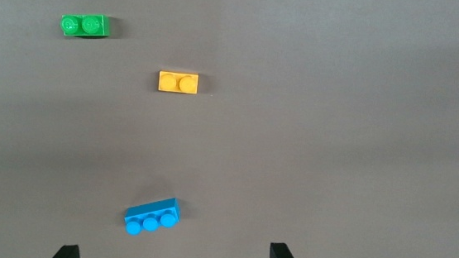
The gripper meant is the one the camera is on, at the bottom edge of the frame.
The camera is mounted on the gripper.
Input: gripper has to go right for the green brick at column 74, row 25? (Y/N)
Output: N
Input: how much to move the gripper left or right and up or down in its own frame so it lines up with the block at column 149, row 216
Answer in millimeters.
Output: left: 76 millimeters / down: 130 millimeters
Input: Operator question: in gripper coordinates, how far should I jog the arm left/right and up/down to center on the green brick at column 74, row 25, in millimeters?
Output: left: 174 millimeters / up: 188 millimeters
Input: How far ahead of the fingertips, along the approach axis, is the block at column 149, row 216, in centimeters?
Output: 39.8 centimeters
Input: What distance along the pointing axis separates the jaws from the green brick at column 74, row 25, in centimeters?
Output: 33.0 centimeters
